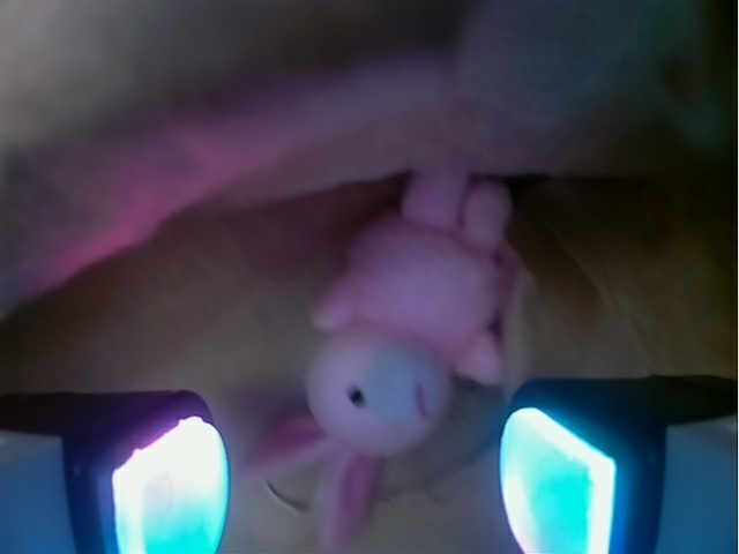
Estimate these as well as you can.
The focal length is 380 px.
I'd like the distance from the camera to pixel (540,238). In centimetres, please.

11

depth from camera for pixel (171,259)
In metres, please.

0.10

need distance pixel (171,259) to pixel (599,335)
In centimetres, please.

12

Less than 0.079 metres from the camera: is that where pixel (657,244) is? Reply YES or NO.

NO

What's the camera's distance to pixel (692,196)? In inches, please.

4

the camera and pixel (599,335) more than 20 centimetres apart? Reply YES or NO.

NO

